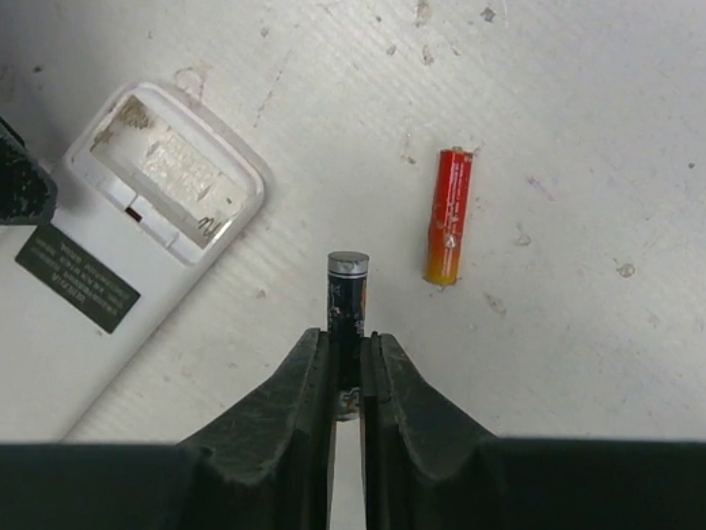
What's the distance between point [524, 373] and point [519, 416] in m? 0.016 metres
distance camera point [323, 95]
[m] 0.187 metres
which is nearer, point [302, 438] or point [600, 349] point [302, 438]
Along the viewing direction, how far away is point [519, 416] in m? 0.206 metres
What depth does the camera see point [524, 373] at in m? 0.203 metres
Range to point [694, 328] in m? 0.199 metres
